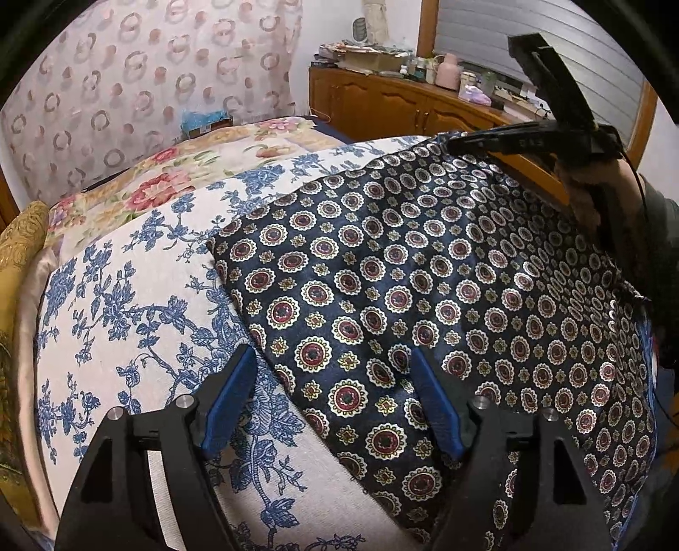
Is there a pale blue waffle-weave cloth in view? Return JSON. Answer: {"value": false}
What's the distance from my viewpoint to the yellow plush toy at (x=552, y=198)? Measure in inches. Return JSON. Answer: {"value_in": null}
At which pixel can you see the wooden cabinet, and how far away, in inches? Return JSON. Answer: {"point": [403, 101], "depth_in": 44}
Give me the depth of the dark navy satin garment at (x=425, y=275). Measure in inches. Return JSON. Answer: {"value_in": 6}
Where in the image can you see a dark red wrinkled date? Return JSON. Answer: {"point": null}
